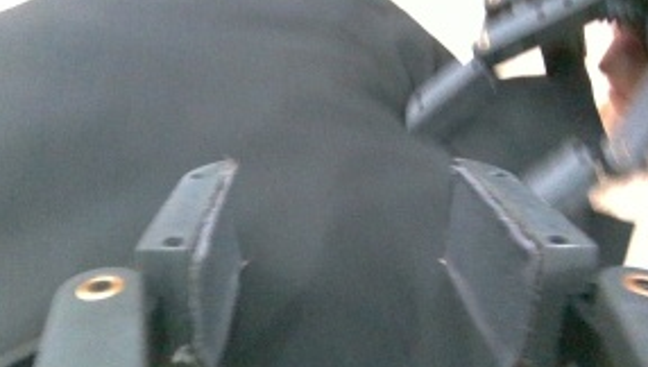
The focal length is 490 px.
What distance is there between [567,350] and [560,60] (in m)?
0.19

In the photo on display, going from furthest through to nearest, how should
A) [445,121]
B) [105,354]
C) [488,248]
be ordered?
[445,121], [488,248], [105,354]

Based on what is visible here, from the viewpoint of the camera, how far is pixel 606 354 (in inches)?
2.50

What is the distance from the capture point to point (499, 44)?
20.4 cm

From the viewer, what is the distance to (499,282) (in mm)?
82

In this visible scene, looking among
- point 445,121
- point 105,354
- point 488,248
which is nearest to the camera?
point 105,354

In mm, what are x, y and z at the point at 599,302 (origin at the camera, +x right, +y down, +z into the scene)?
(36, 16, 67)

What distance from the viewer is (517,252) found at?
7.5 cm

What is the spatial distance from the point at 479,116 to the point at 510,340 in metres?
0.15

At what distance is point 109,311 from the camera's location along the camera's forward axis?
6.3 cm

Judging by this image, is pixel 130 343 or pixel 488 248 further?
pixel 488 248

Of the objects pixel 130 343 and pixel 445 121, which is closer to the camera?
pixel 130 343

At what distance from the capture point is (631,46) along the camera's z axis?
21.3 cm

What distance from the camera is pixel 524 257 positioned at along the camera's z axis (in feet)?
0.24

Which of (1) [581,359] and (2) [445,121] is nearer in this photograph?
(1) [581,359]

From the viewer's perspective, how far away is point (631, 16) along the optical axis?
189 mm

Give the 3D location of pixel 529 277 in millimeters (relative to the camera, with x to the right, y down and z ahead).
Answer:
(29, 13, 72)

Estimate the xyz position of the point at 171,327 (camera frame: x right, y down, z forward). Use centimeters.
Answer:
(-2.3, 2.2, 7.3)

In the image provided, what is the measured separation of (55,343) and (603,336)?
6.7 centimetres

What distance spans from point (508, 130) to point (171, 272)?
177mm

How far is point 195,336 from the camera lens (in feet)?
0.24

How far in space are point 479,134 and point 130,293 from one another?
0.18 metres
